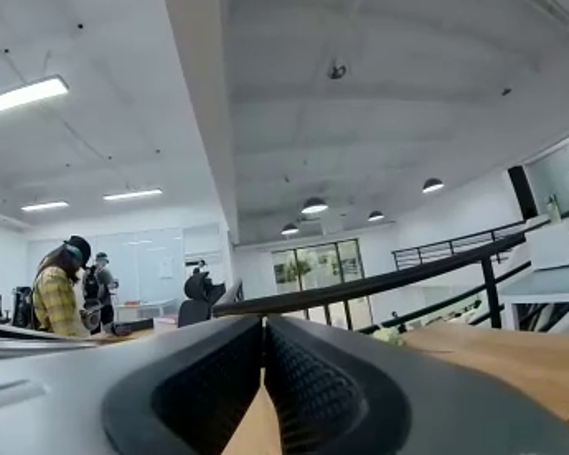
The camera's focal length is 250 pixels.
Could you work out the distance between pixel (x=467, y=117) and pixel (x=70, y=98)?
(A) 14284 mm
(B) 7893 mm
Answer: B
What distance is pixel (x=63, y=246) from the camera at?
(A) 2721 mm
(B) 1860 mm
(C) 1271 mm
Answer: C
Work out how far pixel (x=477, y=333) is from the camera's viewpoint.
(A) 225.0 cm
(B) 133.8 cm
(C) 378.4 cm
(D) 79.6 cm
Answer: D
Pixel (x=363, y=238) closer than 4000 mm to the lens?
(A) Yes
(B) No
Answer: B
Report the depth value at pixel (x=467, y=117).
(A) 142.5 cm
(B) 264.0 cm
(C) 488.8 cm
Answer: C
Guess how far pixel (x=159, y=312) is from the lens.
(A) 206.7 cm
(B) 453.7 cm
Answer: B
